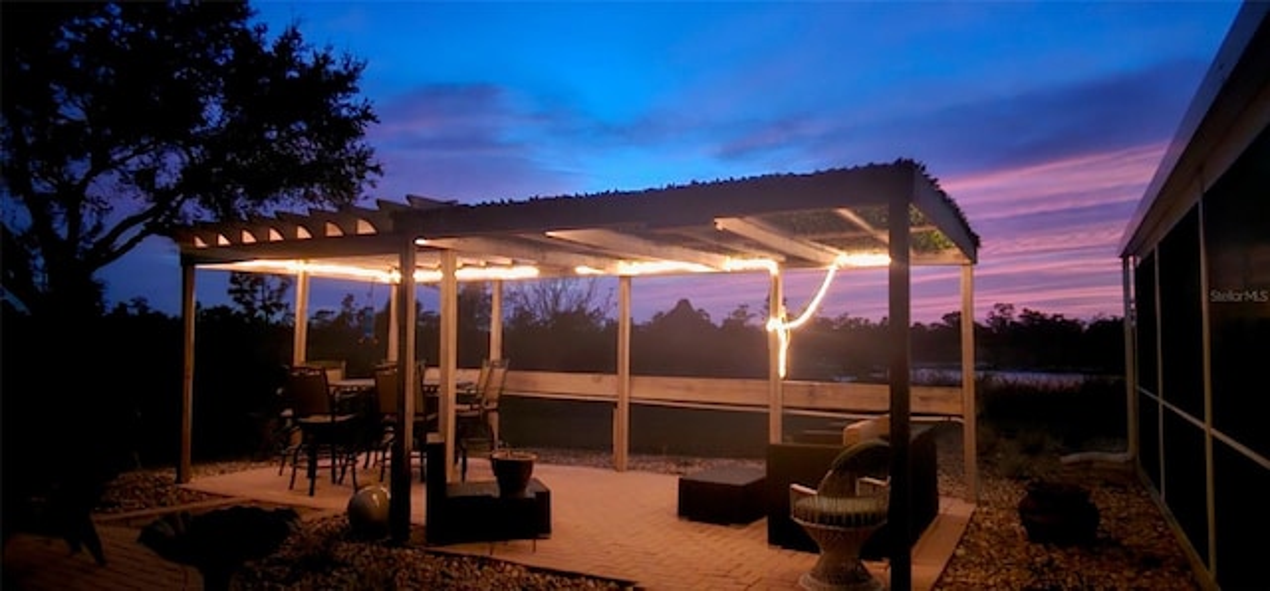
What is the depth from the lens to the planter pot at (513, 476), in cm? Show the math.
Edges: (512, 450), (512, 497)
Physical size across the line of sight ≈ 30.8 cm
Size in the image = 497 − 450 = 47 px
Focal length ≈ 810 px
Distance from the camera = focal length × physical size / size in the image = 810 × 30.8 / 47 = 530.8 cm
